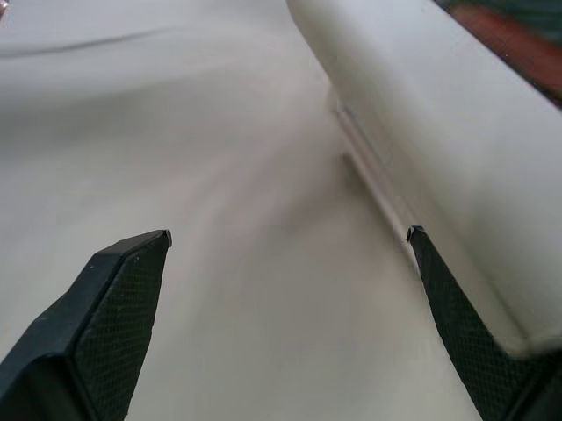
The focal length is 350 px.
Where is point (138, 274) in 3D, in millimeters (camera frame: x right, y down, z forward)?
(-31, 14, 77)

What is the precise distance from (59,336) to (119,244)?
28 millimetres

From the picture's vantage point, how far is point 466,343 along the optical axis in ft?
0.231

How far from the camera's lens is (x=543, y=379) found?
0.055 metres

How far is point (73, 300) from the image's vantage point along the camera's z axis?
2.46 inches

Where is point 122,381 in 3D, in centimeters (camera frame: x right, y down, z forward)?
(-3.1, 3.5, 6.9)

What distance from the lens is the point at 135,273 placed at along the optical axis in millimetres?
75

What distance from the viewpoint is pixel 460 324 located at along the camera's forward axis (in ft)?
0.237

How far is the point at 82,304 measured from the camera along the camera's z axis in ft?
0.201

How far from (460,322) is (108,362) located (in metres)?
0.071

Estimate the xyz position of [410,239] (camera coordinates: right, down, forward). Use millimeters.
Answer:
(40, 9, 103)

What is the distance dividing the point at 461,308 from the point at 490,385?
15 millimetres

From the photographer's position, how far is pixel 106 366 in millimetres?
64

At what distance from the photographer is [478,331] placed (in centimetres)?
6.6

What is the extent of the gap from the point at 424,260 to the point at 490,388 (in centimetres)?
3.5

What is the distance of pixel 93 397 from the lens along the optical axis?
0.198 ft

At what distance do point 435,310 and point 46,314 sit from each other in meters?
0.086
